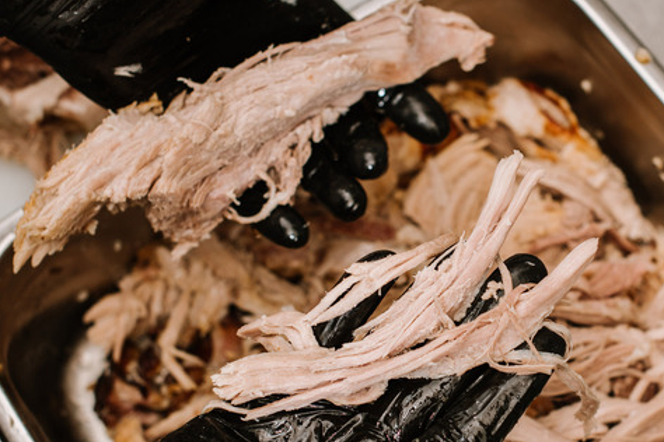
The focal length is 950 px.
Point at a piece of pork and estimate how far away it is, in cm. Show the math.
Location: (237, 127)
Opposite edges: (18, 237), (468, 18)
Apparent span = sqrt((468 - 18)^2 + (237 - 18)^2) = 500 px
Real span ≈ 18.5 cm
Depth = focal length * real span / apparent span = 950 * 18.5 / 500 = 35.1 cm
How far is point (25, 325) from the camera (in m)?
0.383
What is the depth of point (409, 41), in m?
0.365
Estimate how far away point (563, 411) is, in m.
0.369
